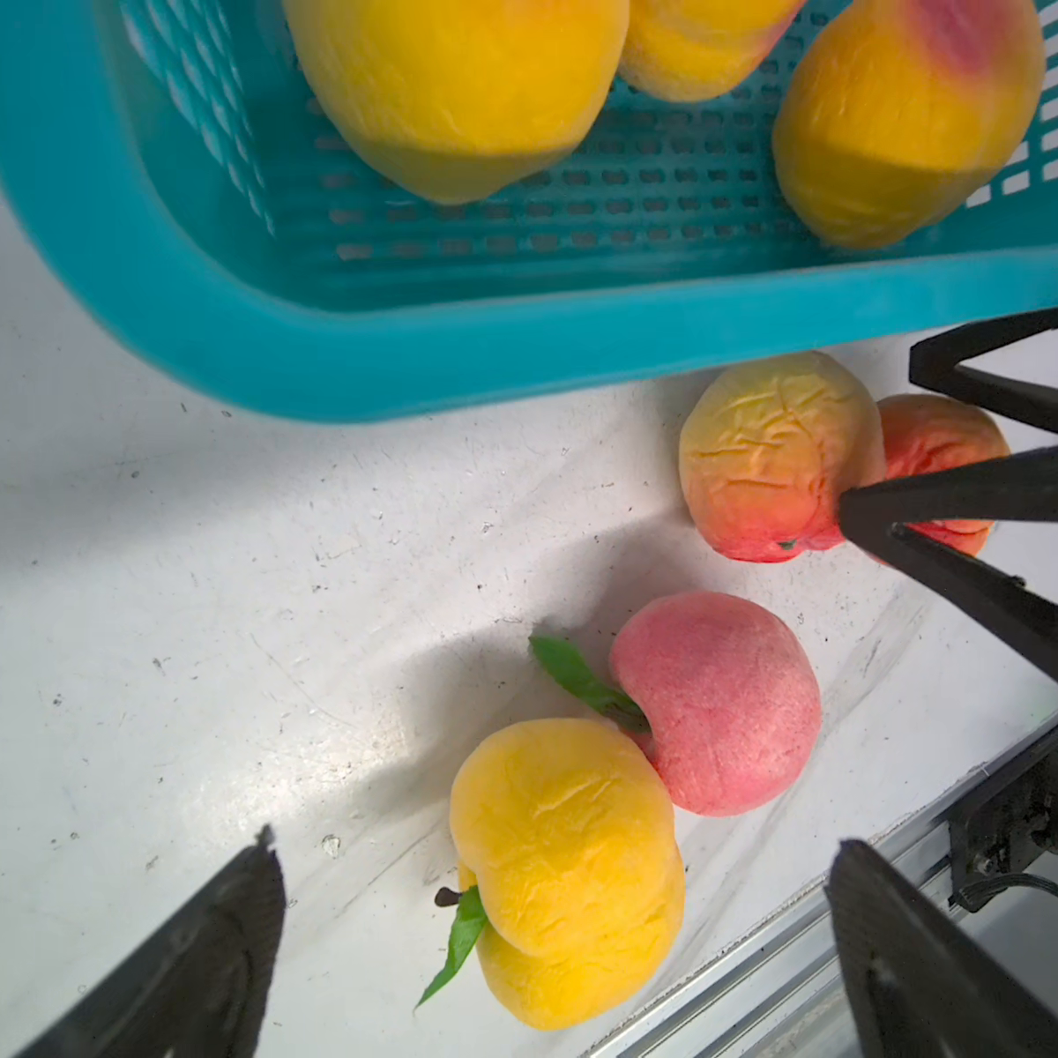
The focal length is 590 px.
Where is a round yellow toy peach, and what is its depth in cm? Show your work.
Position in the image: (458, 90)
Edges: (320, 102), (603, 102)
Size in pixels = 603 - 320 = 283 px
Physical size ≈ 6.5 cm
Distance from the camera = focal length * physical size / size in pixels = 590 * 6.5 / 283 = 13.6 cm
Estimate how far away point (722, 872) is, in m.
0.28
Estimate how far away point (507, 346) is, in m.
0.09
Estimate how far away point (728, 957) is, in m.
0.29
